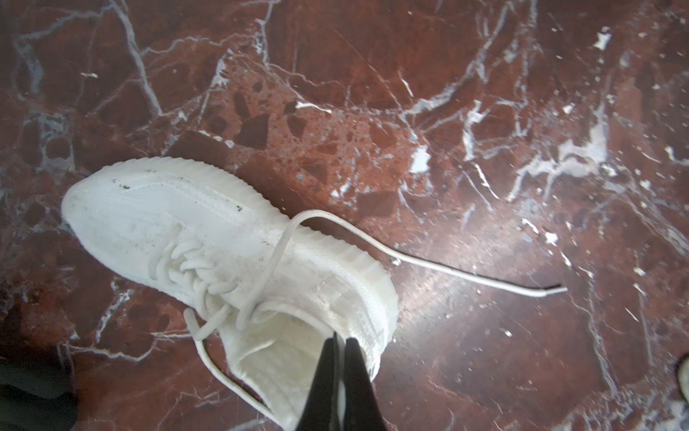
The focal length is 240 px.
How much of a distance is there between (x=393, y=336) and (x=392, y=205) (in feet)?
0.343

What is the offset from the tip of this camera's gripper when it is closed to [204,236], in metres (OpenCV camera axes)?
(-0.091, -0.037, 0.065)

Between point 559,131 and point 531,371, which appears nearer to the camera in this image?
point 559,131

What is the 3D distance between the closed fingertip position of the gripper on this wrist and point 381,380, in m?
0.150

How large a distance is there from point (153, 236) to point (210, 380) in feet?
0.433

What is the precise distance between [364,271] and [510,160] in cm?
14.3

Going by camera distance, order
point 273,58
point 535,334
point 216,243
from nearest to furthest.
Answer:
point 216,243 → point 273,58 → point 535,334

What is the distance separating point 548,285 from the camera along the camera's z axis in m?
0.203

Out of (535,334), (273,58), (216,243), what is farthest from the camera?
(535,334)

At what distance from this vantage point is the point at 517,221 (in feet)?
0.645

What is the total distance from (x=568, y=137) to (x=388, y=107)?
144 mm

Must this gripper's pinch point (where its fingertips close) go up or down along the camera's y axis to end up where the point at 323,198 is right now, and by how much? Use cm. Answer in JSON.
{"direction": "up", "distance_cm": 6.3}

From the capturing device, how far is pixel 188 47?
7.07 inches

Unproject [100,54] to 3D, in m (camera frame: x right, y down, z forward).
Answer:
(-0.181, -0.111, 0.180)

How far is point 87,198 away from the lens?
0.546 feet

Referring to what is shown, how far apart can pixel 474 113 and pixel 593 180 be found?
11.0 centimetres

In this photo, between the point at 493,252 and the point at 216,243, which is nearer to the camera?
the point at 216,243

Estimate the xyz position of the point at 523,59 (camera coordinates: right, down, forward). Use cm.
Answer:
(13.6, -11.0, 18.2)

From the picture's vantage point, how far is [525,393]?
215 mm

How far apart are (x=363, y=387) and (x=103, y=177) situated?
0.209m

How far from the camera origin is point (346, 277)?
149 mm

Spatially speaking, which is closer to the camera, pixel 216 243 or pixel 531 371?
pixel 216 243

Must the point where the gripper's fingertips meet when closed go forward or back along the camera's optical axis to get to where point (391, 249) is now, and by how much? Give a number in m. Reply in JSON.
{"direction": "forward", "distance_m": 0.103}

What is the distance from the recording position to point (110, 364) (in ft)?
0.686

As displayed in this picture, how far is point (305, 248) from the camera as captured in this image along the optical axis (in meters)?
0.154

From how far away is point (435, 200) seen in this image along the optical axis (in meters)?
0.194

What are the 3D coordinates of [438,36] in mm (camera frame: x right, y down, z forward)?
(71, -124, 180)
